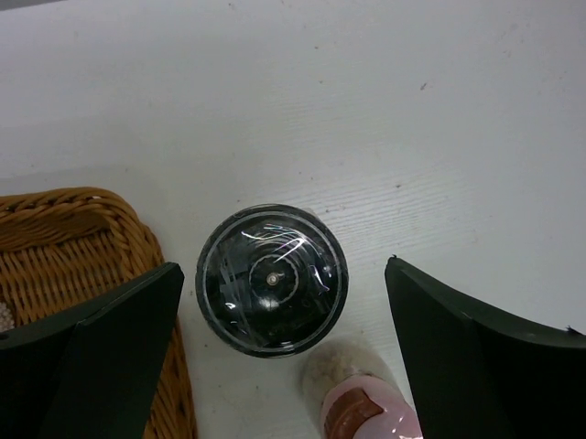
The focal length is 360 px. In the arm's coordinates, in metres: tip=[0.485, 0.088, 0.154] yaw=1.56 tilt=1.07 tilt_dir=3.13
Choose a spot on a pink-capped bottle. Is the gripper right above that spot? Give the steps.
Pink-capped bottle: pixel (354, 401)
Where the gripper would land: (282, 269)
Gap right in the image ≈ 0.033 m
Gap up in the image ≈ -0.060 m
Image right, in the arm's axes = (cos(yaw), sin(yaw)) = (cos(1.56), sin(1.56)) = (0.011, 1.000)
Image up, in the arm's axes = (-sin(yaw), cos(yaw)) = (-1.000, 0.011)
Move = gap right * image right + gap up * image up = 0.033 * (0.011, 1.000) + (-0.060) * (-1.000, 0.011) = (0.060, 0.032) m
Goal = tip + move = (0.485, 0.088) + (0.060, 0.032) = (0.545, 0.120) m
Distance to move = sqrt(0.060^2 + 0.032^2) = 0.068 m
Lined up (within 0.02 m)? 0.068 >= 0.02, so no
